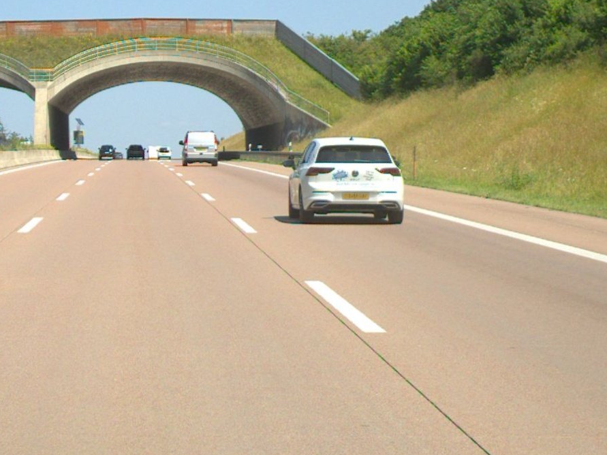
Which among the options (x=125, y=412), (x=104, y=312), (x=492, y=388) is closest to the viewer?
(x=125, y=412)

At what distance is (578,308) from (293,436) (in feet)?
28.9

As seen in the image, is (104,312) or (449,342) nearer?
(449,342)

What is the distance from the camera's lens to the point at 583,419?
12.7 metres

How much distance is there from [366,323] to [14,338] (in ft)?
9.97

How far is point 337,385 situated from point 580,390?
1.45 metres

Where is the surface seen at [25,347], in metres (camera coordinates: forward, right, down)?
(16.42, -1.96, 0.84)

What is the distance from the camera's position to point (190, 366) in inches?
598

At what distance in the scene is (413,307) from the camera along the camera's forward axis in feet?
66.1

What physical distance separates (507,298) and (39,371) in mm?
7446

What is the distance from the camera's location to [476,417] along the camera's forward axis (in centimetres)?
1268

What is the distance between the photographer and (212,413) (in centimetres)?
1263

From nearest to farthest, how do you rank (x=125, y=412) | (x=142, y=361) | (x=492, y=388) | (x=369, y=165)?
(x=125, y=412) → (x=492, y=388) → (x=142, y=361) → (x=369, y=165)

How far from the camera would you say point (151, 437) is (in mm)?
11615

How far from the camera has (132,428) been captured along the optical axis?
12.0 m

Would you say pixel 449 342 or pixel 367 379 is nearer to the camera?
pixel 367 379

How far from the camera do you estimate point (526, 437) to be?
1186 cm

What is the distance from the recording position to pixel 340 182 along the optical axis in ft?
122

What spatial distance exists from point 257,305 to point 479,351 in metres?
4.31

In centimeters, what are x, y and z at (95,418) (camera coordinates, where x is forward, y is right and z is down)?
(1235, -110, 100)

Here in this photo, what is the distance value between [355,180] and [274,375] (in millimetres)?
22722

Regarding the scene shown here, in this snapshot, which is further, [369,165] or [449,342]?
[369,165]

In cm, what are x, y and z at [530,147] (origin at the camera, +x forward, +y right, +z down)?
(7634, 735, -258)
